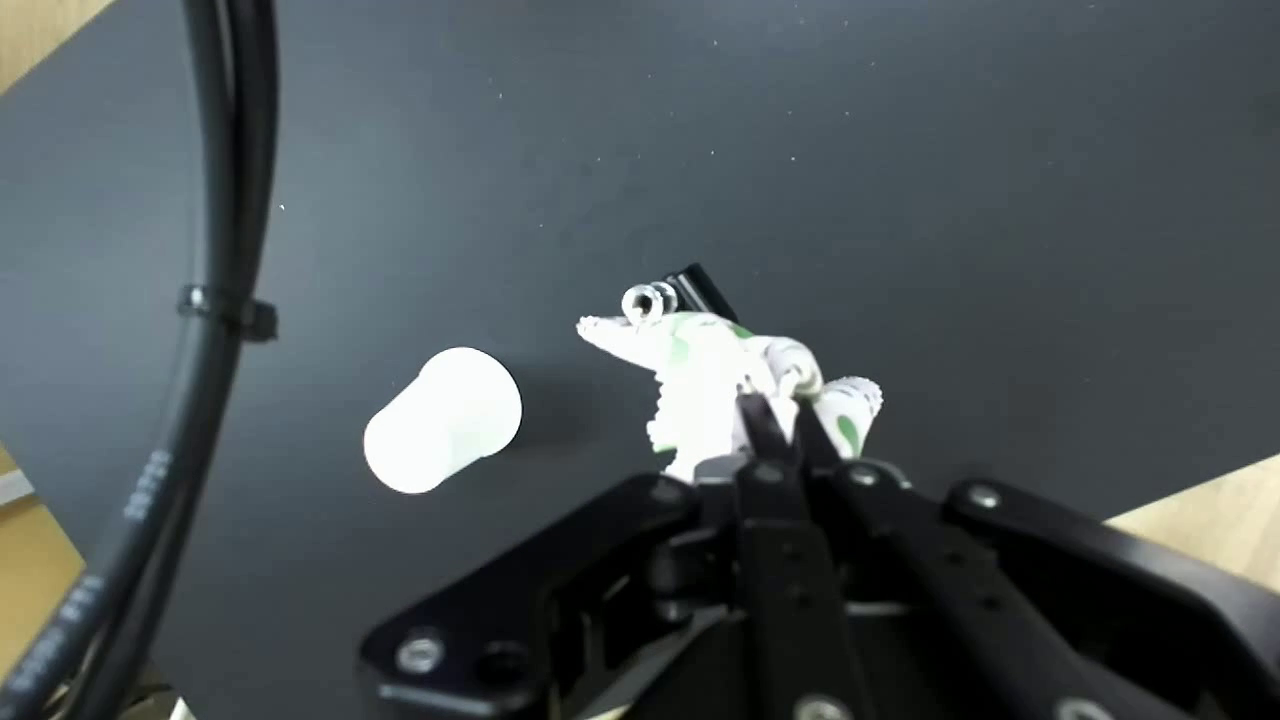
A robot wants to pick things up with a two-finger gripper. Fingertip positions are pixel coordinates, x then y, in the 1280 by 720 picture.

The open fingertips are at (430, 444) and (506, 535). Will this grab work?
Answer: No

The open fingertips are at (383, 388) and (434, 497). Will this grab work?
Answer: Yes

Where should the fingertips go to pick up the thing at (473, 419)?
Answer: [[389, 387], [467, 480]]

